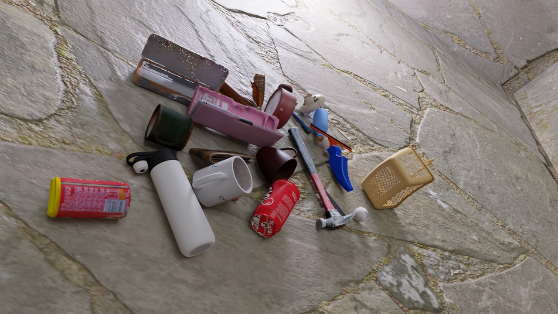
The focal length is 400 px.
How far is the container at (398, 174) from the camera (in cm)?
120.8
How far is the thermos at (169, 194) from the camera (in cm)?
78.7
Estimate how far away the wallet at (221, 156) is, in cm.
92.3
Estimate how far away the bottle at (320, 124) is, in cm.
125.9
